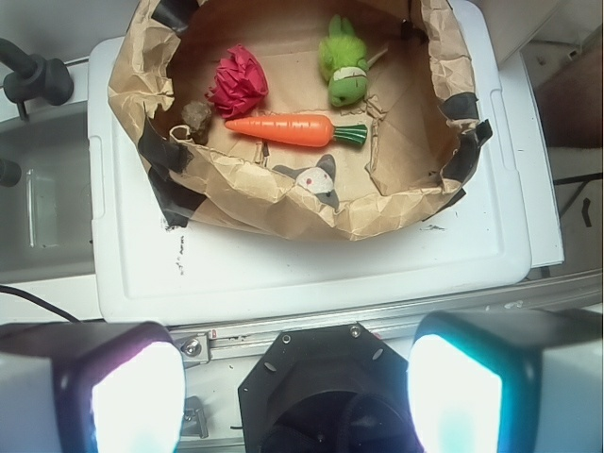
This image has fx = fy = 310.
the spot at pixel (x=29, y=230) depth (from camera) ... 30.4 cm
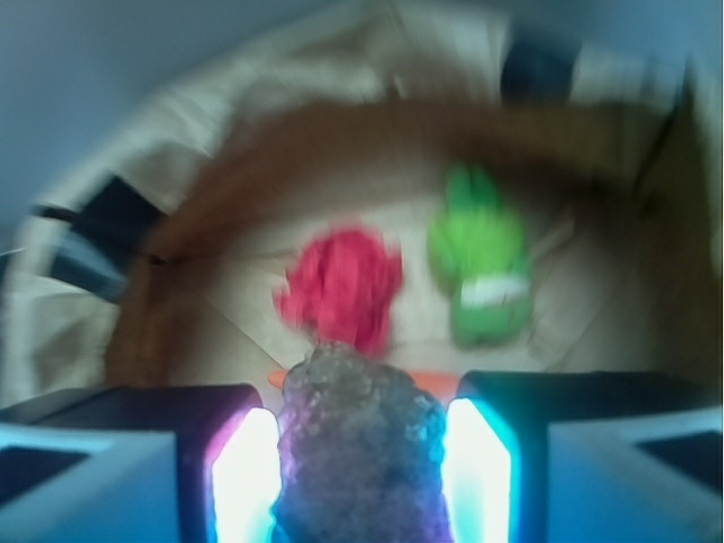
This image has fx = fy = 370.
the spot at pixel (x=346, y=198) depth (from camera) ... 19.8 cm
